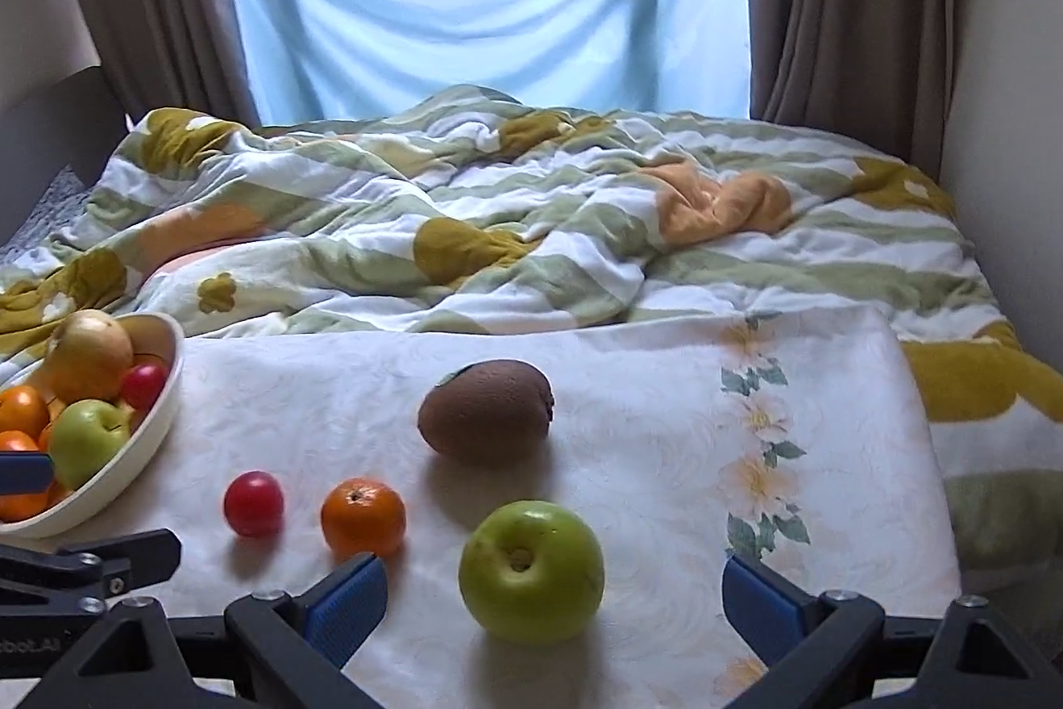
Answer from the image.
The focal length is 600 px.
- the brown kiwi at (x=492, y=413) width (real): 6 cm
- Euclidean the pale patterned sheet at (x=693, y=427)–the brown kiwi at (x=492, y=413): 10 cm
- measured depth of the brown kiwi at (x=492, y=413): 26 cm
